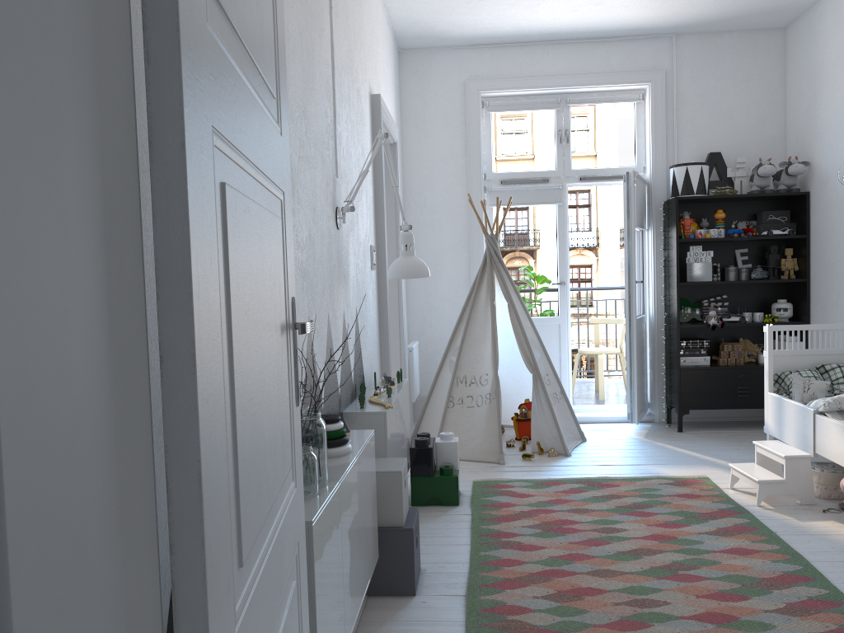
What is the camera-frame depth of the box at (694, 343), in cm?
538.1
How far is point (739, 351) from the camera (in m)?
5.346
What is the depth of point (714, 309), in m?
5.405
